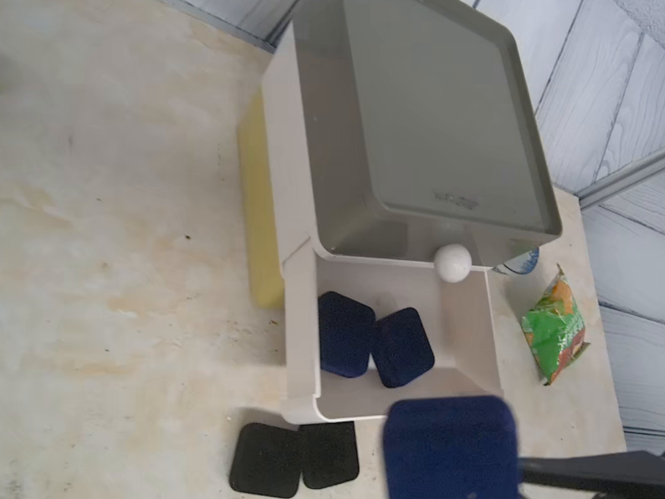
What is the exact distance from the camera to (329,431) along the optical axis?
0.395 m

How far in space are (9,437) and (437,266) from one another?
32.3 centimetres

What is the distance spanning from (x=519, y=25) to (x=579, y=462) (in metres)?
0.541

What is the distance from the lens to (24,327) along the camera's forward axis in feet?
1.077

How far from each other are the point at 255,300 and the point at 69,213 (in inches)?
6.56

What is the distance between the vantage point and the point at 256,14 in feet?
1.737

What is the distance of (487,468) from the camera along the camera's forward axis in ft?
0.496

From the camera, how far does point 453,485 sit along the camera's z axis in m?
0.154

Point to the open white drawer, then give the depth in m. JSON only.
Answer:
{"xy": [469, 337], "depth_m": 0.403}

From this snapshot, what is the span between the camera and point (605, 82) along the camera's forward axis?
65.0cm

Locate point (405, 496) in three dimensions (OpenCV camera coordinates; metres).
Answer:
(0.029, 0.090, 0.158)

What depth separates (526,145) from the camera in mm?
368

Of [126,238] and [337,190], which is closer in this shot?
[337,190]

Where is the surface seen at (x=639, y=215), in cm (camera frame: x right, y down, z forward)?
(58.1, -5.9, 77.4)

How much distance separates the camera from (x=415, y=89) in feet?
1.025

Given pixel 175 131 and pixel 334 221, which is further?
pixel 175 131

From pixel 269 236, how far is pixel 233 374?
4.83 inches

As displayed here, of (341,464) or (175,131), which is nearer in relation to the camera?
(341,464)
